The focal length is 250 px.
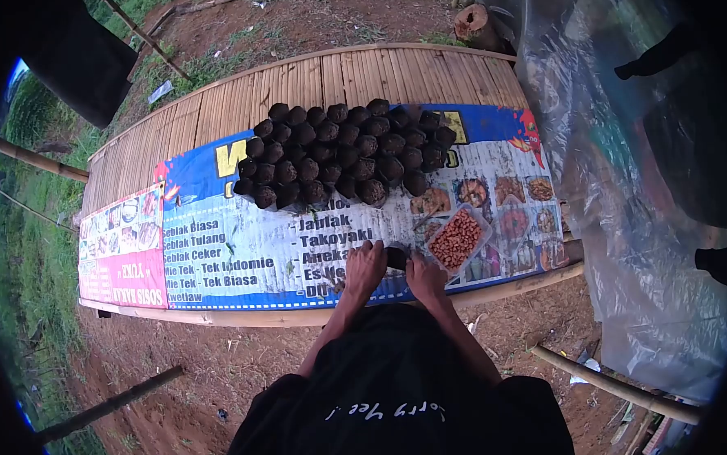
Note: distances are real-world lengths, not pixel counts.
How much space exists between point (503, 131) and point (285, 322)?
0.89 meters

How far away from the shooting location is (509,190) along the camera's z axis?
66.0cm

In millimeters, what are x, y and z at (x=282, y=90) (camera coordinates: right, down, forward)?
(-273, -463, 726)

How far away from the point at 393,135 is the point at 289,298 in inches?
20.37

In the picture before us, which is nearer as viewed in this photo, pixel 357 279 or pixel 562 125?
pixel 357 279

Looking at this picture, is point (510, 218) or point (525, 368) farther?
point (525, 368)

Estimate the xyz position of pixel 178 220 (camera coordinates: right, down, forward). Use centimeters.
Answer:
(-63.3, -2.7, 68.6)

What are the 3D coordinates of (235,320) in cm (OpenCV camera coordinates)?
(-38.7, 27.9, 65.0)

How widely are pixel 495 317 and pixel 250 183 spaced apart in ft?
5.03

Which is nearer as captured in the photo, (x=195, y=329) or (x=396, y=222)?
(x=396, y=222)

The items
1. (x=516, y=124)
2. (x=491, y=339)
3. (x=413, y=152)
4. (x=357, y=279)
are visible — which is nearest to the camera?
(x=357, y=279)

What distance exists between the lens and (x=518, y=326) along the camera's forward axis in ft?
4.38

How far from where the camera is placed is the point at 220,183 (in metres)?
0.70

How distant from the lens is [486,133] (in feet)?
2.24

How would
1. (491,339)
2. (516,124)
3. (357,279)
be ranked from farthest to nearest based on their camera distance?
(491,339)
(516,124)
(357,279)

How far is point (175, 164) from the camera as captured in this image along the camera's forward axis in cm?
71.6

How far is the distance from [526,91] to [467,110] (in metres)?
0.36

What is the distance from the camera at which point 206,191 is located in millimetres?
697

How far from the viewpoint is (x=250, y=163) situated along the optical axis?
2.063ft

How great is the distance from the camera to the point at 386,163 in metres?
0.61

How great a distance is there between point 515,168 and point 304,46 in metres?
2.17

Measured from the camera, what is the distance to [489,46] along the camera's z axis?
804 mm

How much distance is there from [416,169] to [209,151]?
0.68 metres
